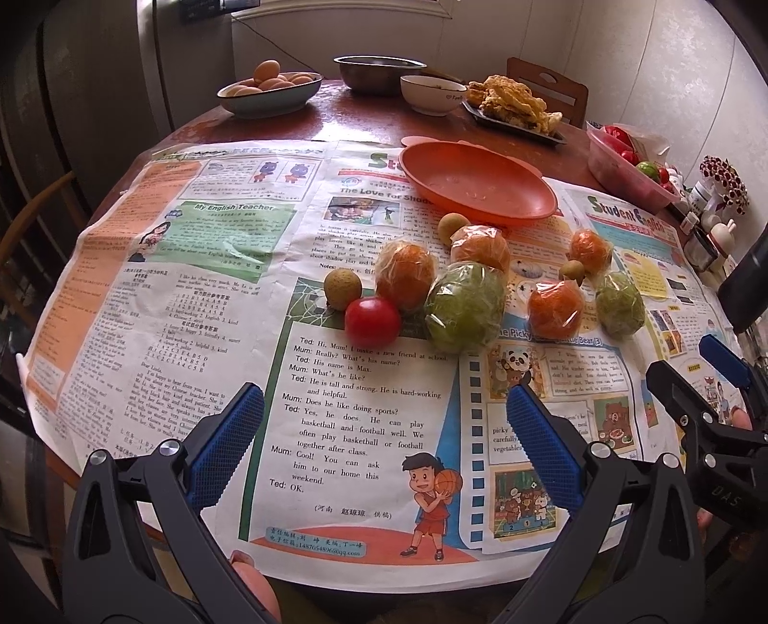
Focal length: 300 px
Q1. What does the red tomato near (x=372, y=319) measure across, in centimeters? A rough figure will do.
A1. 3 cm

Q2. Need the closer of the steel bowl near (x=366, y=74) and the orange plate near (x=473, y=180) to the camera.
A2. The orange plate

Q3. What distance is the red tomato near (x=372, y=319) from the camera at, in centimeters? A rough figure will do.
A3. 15 cm

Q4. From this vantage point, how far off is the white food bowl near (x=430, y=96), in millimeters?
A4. 375 mm

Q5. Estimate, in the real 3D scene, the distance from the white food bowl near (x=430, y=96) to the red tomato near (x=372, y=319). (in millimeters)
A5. 411 mm

